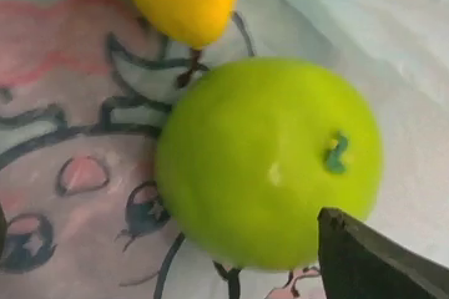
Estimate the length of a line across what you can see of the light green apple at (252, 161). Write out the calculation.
Physical size ≈ 8.1 cm
Opposite edges: (156, 152), (381, 173)
Apparent size = √((381 − 156)² + (173 − 152)²) = 226 px
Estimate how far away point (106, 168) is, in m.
0.208
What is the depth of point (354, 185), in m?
0.183
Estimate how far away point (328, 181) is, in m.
0.178
